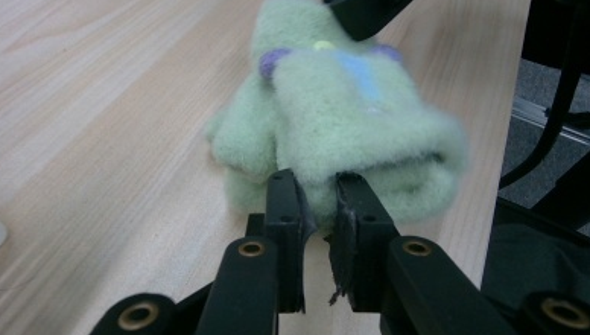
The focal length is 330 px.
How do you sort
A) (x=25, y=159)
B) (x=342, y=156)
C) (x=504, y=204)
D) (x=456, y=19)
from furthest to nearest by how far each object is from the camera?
(x=504, y=204)
(x=456, y=19)
(x=25, y=159)
(x=342, y=156)

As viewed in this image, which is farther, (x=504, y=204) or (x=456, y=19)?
(x=504, y=204)

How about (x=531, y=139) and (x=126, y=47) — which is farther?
(x=531, y=139)

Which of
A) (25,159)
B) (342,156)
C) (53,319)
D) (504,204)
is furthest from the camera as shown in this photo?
(504,204)

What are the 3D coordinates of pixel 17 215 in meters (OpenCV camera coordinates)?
(-0.112, 0.019, 0.130)

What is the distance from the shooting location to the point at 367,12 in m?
0.136

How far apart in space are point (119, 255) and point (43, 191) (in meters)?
0.046

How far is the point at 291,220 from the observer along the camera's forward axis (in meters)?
0.069

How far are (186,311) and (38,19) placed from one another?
0.211 meters

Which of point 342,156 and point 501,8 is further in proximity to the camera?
point 501,8

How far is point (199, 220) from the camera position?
0.453 ft

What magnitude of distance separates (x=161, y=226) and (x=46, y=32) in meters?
0.139

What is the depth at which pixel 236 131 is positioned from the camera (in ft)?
0.333

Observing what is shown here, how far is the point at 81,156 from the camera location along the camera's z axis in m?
0.146

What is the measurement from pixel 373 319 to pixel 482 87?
0.154m

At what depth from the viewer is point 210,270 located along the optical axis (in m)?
0.128

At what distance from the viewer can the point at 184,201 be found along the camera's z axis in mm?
141

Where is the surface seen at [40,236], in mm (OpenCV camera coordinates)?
(-101, 27, 126)

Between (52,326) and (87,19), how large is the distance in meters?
0.167

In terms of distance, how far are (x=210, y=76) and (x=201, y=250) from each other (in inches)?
3.77

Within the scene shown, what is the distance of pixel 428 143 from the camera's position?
0.086 metres

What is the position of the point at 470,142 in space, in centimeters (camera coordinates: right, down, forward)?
(9.4, -1.3, 17.8)

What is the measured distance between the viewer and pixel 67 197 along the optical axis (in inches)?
5.35
